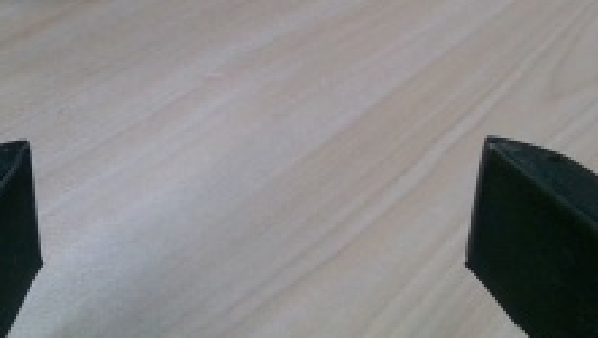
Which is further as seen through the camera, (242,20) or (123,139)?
(242,20)

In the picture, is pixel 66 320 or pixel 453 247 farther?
pixel 453 247

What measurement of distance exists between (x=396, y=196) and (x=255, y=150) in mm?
45

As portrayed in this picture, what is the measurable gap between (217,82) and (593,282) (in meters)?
0.130

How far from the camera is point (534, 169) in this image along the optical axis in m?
0.090

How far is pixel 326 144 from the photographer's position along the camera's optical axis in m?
0.188

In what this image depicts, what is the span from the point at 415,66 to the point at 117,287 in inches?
5.15

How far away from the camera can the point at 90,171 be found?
15.7 centimetres

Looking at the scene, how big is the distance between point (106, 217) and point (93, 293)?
0.021m

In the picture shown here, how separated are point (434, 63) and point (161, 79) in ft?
0.331

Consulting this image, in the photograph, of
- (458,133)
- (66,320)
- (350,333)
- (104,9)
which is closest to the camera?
(66,320)

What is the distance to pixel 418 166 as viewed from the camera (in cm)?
19.6

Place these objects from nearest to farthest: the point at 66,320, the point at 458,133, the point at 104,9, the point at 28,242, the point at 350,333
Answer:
1. the point at 28,242
2. the point at 66,320
3. the point at 350,333
4. the point at 104,9
5. the point at 458,133

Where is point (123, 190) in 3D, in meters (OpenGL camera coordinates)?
(-0.049, -0.006, -0.158)

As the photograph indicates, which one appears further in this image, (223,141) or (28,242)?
(223,141)

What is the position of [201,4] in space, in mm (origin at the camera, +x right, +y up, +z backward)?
(-34, 57, -199)

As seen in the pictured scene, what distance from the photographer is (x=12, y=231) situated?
3.14 inches

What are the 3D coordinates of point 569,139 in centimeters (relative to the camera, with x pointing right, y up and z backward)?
(9.3, 1.1, -22.4)

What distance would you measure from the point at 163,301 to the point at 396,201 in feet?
0.255

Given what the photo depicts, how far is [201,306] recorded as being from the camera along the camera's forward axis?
15.1 cm

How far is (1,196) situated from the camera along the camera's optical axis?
76 mm

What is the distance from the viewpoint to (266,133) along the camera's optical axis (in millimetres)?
182

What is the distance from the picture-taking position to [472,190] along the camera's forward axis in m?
0.198
